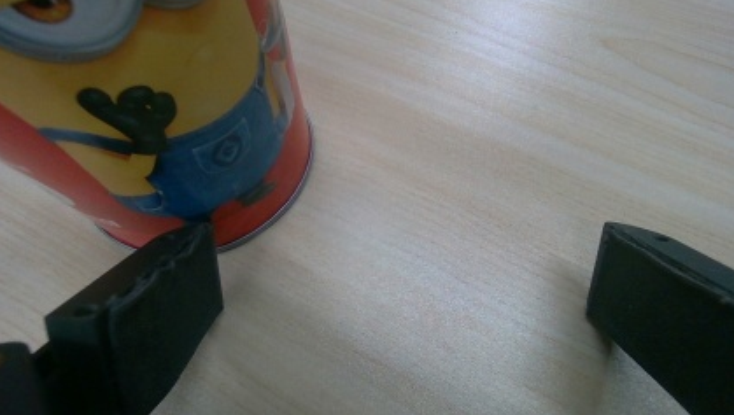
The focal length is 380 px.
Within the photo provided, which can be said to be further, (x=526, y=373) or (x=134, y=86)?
(x=526, y=373)

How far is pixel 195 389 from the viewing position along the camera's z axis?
9.4cm

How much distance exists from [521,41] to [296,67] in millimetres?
87

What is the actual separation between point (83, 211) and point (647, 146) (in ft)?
0.54

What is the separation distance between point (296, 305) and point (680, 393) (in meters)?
0.08

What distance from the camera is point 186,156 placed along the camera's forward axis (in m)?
0.08

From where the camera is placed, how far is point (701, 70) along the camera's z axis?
14.0 cm

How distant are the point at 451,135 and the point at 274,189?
6.1cm

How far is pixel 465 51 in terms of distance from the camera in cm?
14.4

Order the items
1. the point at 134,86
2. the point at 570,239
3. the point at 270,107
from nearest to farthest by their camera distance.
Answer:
the point at 134,86 < the point at 270,107 < the point at 570,239

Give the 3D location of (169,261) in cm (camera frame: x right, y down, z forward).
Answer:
(-3.5, 1.0, 6.7)

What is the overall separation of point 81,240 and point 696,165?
19.3cm

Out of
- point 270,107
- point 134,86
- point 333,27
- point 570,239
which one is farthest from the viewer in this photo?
point 333,27

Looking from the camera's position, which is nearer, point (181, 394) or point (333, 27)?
point (181, 394)

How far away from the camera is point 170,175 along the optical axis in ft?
0.26

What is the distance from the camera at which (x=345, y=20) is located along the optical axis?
0.497ft

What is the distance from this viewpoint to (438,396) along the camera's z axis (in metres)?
0.09

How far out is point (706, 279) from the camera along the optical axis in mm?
61

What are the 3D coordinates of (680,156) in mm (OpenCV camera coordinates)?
(103, -17, 124)

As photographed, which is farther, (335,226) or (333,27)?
(333,27)

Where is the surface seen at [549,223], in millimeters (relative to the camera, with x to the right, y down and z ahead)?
(55, 5, 114)

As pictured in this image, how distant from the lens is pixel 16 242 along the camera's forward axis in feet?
0.36

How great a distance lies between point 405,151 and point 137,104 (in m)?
0.08
